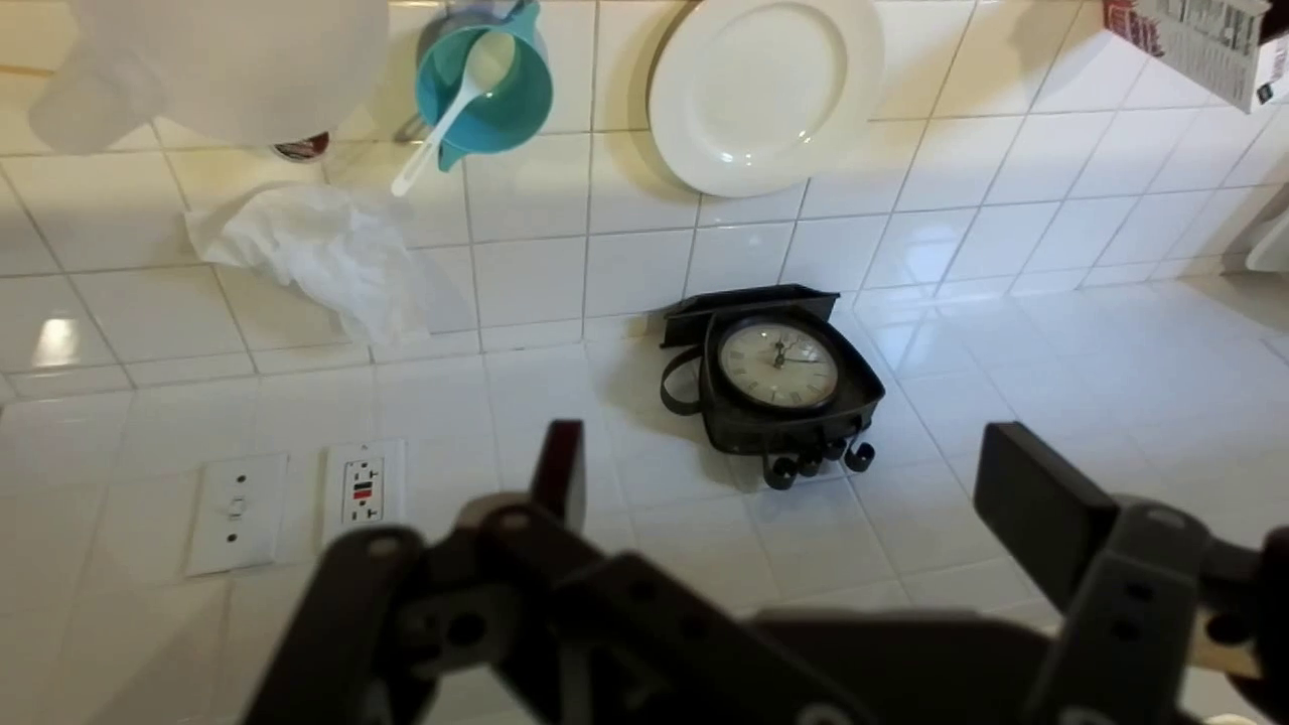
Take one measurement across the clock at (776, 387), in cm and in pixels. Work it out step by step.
True size ~ 21.7 cm
Opposite edges: (663, 401), (875, 375)
Size in the image = sqrt((875 - 663)**2 + (401 - 375)**2) = 214 px
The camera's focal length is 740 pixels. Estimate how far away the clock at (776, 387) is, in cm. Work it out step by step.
Depth = focal length * true size / size in the image = 740 * 21.7 / 214 = 75.0 cm
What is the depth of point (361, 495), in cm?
64.0
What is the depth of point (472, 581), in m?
0.11
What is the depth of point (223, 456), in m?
0.66
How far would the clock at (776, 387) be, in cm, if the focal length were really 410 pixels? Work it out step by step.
Depth = focal length * true size / size in the image = 410 * 21.7 / 214 = 41.6 cm
